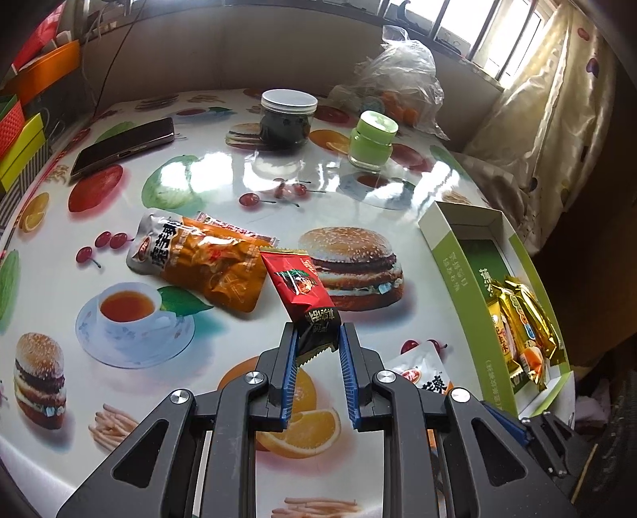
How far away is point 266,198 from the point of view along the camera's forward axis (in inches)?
8.91

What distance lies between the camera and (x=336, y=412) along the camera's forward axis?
0.137 metres

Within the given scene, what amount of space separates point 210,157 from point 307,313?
23.0 centimetres

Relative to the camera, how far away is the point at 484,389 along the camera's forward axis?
0.519ft

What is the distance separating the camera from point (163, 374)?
12.3 cm

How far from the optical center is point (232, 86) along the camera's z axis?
0.403 meters

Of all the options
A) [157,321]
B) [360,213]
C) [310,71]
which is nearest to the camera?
[157,321]

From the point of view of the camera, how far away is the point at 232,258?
6.48 inches

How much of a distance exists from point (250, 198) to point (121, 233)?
0.426 feet

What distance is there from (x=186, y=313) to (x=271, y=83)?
0.494m

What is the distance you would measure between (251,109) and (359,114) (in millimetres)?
201

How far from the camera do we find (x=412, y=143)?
0.387 m

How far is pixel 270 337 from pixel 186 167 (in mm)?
205

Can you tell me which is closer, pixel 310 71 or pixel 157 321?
pixel 157 321

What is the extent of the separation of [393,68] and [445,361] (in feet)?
1.474

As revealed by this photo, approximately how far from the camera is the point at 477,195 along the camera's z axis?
1.127 ft

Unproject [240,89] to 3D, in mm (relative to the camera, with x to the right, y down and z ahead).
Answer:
(-155, -342, 390)

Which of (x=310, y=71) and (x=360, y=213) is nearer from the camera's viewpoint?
(x=360, y=213)

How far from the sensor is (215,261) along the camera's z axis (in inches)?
6.30

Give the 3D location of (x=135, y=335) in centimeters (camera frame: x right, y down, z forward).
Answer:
(-12.8, 5.2, 13.0)

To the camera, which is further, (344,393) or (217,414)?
(344,393)

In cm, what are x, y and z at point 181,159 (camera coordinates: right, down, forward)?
(-15.8, -11.7, 23.6)

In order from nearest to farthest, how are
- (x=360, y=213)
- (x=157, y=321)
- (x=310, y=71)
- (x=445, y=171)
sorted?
(x=157, y=321)
(x=360, y=213)
(x=445, y=171)
(x=310, y=71)
